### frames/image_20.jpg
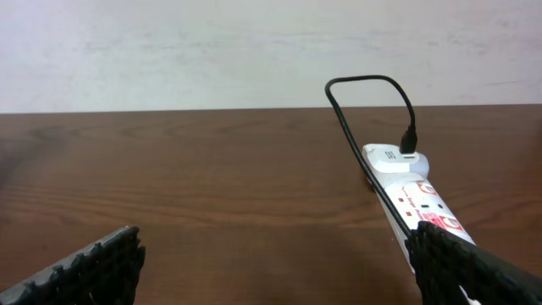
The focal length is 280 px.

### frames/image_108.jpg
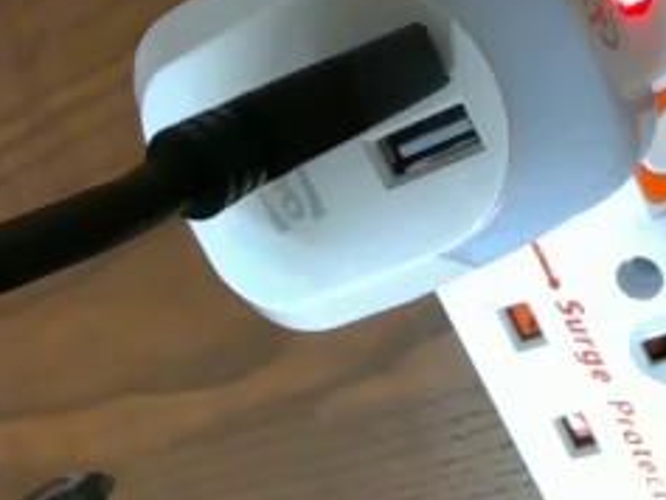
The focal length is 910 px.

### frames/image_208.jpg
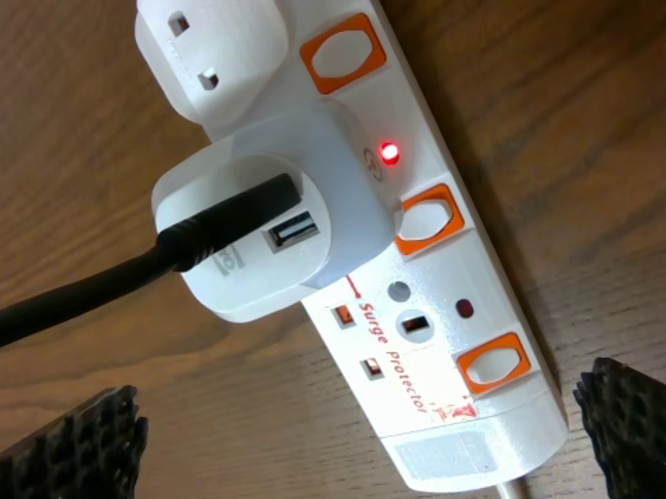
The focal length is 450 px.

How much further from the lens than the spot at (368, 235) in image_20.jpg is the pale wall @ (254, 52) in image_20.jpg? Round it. Around 26 centimeters
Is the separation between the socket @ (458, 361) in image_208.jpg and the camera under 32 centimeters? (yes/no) Yes
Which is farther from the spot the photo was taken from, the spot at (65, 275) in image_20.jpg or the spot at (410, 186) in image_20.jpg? The spot at (410, 186) in image_20.jpg
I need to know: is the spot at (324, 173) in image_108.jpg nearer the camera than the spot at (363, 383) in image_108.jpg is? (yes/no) Yes
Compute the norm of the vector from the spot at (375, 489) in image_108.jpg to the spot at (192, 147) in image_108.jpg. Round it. Around 16 centimeters
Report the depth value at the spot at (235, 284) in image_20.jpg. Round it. Around 26 centimeters
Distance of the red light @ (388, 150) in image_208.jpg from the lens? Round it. Around 13 centimeters
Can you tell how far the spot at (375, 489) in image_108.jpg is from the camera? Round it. Around 22 centimeters
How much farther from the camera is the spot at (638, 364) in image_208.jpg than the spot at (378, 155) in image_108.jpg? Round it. 4 centimeters
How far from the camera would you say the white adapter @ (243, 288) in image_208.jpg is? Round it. Around 13 centimeters
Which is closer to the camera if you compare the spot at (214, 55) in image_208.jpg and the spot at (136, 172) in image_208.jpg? The spot at (214, 55) in image_208.jpg
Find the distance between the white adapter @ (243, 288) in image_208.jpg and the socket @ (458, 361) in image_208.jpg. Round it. Around 8 centimeters
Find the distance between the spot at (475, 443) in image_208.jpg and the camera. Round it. Around 16 centimeters
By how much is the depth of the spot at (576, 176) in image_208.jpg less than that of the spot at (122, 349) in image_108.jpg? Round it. 10 centimeters
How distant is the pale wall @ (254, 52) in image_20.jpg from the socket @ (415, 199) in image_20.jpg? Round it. Around 41 centimeters
